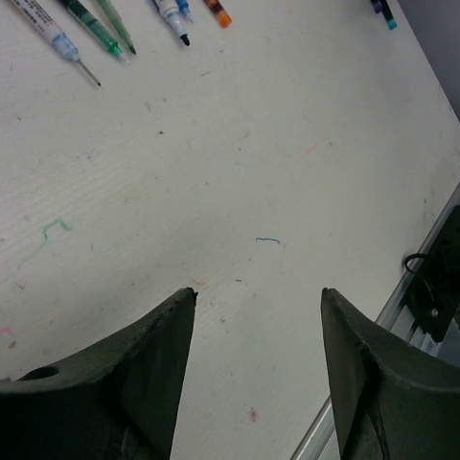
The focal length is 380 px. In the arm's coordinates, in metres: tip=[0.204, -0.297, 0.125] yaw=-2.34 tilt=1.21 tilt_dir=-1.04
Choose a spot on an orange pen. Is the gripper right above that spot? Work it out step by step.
Orange pen: pixel (223, 18)
Where the gripper would land: (162, 312)
Gap right in the picture: about 0.026 m
Gap up in the picture: about 0.246 m
Picture right, in the arm's axes = (cos(yaw), sin(yaw)) = (cos(-2.34), sin(-2.34)) = (-0.696, -0.718)
Picture up, in the arm's axes = (-sin(yaw), cos(yaw)) = (0.718, -0.696)
Move = gap right * picture right + gap up * picture up = 0.026 * (-0.696, -0.718) + 0.246 * (0.718, -0.696) = (0.159, -0.190) m
Goal = tip + move = (0.204, -0.297) + (0.159, -0.190) = (0.363, -0.487) m
Length of the move = sqrt(0.159^2 + (-0.190)^2) = 0.248 m
Lined up (within 0.02 m)? 0.248 >= 0.02, so no
